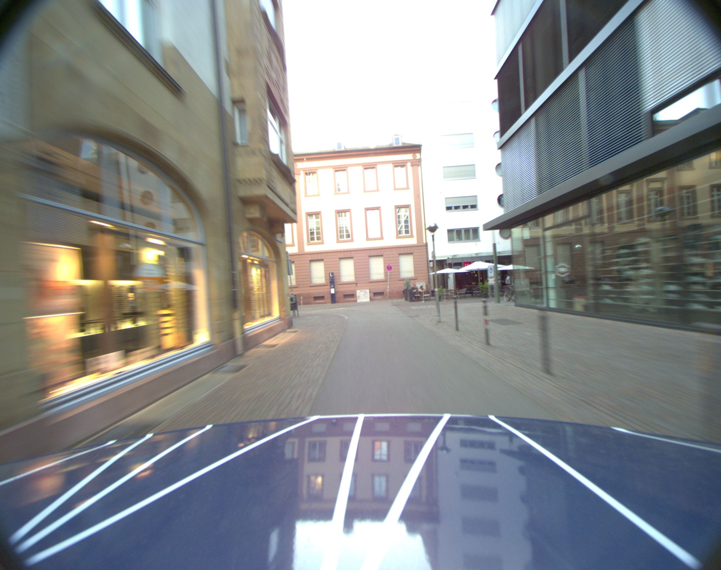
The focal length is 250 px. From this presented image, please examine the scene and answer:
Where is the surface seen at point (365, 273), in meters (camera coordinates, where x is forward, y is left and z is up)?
(23.01, -0.31, 1.31)

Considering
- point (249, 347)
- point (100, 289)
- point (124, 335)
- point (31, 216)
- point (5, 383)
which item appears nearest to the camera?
point (5, 383)

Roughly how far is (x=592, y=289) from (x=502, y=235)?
1698 centimetres

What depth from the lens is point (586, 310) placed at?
806cm

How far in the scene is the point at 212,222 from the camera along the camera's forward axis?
5.30 meters

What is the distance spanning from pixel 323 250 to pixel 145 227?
704 inches

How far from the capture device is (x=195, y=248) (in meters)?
5.05

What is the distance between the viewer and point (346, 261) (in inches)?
916

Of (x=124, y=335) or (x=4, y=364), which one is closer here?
(x=4, y=364)

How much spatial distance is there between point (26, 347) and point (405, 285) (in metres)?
19.7

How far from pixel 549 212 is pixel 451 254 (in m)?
13.7

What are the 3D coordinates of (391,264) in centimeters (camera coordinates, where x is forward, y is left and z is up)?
(2293, -266, 210)

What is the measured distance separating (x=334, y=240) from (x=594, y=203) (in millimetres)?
18187

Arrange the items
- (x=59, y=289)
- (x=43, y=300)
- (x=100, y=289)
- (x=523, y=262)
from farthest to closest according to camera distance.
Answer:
(x=523, y=262) > (x=100, y=289) > (x=59, y=289) > (x=43, y=300)

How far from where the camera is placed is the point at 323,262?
917 inches

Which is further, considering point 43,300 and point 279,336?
point 279,336

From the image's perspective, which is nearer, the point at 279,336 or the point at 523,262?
the point at 279,336

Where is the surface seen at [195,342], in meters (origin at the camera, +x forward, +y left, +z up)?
(5.20, 3.42, -1.12)

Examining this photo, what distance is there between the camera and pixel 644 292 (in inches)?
250

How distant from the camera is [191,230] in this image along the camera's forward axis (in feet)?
16.9

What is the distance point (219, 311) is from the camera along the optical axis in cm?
531

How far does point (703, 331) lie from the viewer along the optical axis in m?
5.54

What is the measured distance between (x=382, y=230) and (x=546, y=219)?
14691 millimetres
